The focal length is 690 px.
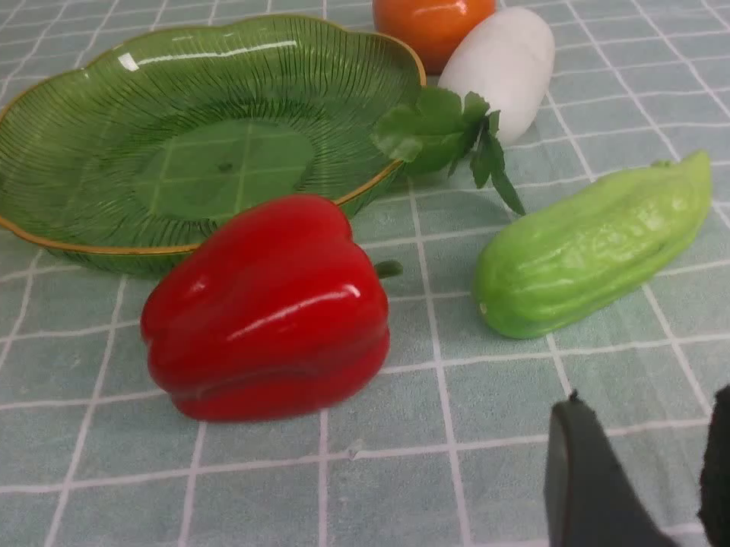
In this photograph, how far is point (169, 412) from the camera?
0.917 feet

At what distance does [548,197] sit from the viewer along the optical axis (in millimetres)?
360

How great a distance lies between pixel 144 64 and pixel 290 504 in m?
0.329

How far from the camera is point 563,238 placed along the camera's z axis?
265mm

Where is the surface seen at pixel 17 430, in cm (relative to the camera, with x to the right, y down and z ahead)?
(-14.0, 6.4, 28.3)

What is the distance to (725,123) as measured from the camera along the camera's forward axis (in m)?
0.391

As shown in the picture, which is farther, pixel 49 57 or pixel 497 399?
pixel 49 57

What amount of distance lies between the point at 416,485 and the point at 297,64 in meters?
0.310

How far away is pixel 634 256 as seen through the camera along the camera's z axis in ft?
0.896

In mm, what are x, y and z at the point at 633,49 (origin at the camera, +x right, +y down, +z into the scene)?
(182, -152, 470)

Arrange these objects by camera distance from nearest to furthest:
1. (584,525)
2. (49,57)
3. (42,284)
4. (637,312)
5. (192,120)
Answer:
1. (584,525)
2. (637,312)
3. (42,284)
4. (192,120)
5. (49,57)

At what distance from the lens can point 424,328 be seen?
0.298m

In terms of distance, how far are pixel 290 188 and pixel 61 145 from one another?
0.480 feet

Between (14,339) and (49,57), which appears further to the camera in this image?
(49,57)

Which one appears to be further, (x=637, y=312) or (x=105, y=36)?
(x=105, y=36)

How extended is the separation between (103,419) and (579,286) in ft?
0.644

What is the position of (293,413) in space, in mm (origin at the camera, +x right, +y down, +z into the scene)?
(-27, 54, 265)

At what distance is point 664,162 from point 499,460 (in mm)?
156

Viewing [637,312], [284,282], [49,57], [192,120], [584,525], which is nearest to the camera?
[584,525]

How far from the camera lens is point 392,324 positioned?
302 millimetres

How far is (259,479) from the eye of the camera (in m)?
0.252

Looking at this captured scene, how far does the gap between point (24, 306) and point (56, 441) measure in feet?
0.298

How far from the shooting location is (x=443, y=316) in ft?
0.991
